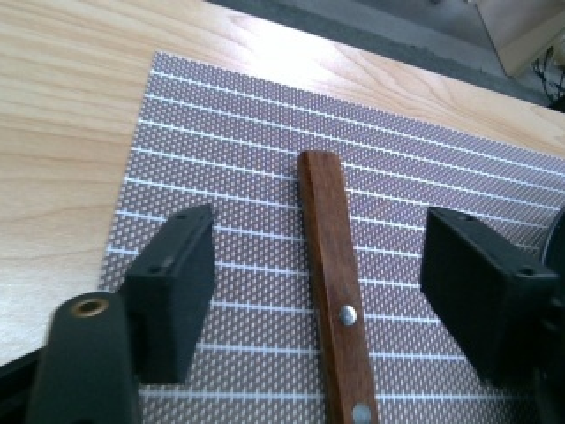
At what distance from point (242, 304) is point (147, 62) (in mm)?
106

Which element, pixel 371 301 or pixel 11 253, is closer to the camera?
pixel 11 253

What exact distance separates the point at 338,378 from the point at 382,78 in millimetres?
156

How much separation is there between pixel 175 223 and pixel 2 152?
76mm

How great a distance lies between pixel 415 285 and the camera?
146mm

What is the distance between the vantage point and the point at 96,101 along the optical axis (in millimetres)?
140

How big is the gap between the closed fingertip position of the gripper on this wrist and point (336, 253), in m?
0.018

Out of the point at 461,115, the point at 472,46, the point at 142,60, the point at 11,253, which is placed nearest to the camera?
the point at 11,253

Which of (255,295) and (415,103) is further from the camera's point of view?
(415,103)

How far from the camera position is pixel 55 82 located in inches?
5.45

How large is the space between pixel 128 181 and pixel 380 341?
10.1cm

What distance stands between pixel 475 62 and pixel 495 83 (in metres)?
0.124

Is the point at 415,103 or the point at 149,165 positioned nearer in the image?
the point at 149,165

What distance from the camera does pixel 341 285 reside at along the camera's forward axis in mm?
123

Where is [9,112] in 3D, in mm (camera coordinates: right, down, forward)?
(-91, -33, 128)

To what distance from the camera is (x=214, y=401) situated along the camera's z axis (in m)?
0.106

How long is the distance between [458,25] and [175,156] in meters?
1.939

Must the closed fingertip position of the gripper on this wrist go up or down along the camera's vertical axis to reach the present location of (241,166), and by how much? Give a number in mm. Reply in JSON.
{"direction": "up", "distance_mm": 25}

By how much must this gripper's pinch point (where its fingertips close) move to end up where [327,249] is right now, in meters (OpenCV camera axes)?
(0.004, 0.005, 0.014)

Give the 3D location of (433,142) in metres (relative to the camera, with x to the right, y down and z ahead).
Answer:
(0.076, -0.035, 0.191)

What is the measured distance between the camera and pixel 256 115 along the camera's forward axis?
0.161 metres

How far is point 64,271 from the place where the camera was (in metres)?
0.110

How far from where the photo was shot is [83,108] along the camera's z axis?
13.7 centimetres

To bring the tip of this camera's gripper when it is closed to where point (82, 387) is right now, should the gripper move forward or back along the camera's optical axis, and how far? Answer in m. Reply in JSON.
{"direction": "back", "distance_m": 0.065}

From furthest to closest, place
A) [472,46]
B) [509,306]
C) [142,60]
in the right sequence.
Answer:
[472,46], [142,60], [509,306]

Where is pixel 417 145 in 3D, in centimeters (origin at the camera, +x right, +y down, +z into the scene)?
(6.6, -3.2, 18.6)

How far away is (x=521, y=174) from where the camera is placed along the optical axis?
0.203 metres
